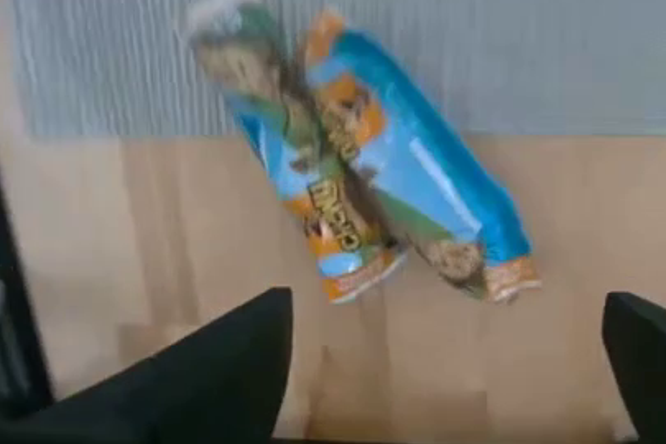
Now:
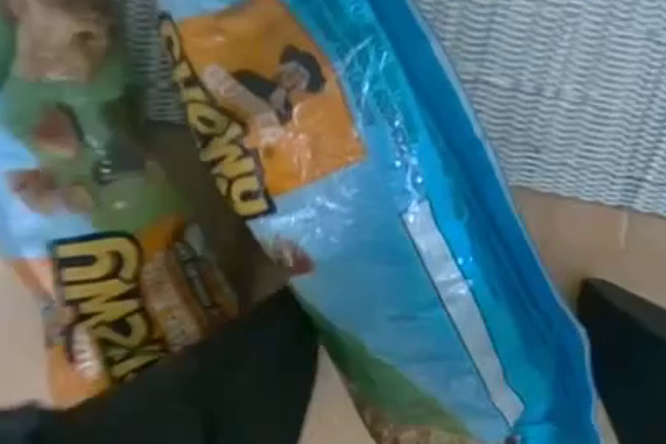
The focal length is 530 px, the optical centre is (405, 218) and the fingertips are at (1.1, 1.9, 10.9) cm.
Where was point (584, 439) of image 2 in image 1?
[524, 249]
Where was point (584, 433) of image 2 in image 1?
[523, 245]
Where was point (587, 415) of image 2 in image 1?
[522, 234]
